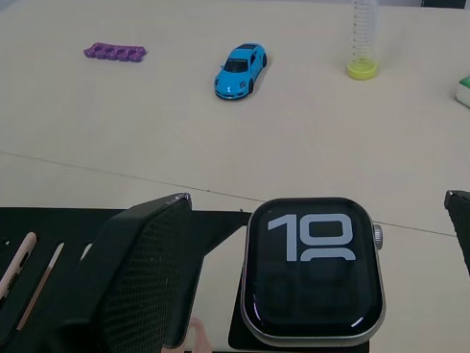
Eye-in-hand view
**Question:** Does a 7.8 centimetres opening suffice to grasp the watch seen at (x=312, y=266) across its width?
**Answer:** yes

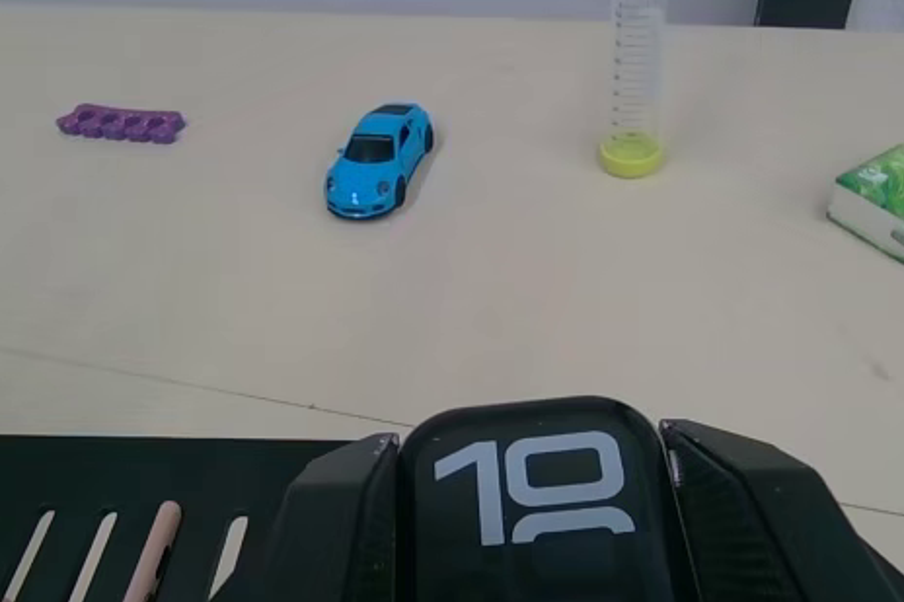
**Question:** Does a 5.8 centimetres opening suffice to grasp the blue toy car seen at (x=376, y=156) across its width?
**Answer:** yes

